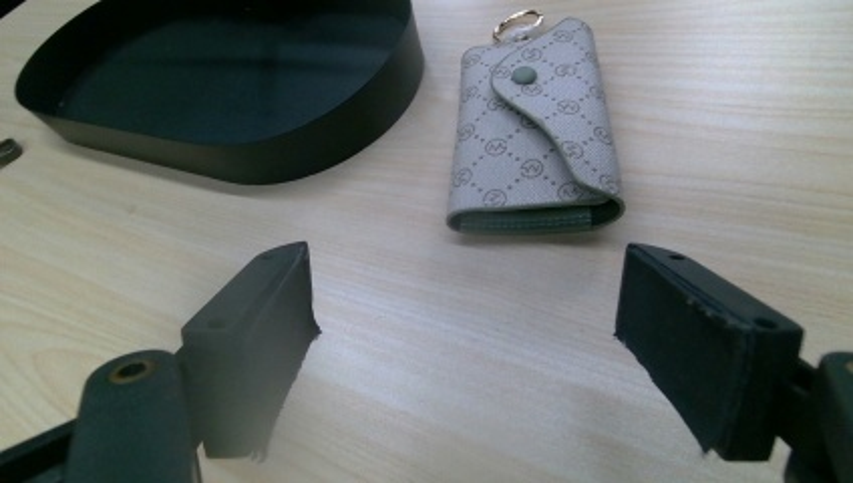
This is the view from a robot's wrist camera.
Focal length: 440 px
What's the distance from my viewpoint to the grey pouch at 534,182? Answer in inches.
6.4 inches
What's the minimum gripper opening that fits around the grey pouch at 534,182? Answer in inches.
2.3 inches
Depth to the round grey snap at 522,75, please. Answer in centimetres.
18.4 centimetres
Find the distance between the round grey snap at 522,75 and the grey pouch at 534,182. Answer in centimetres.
5.2 centimetres
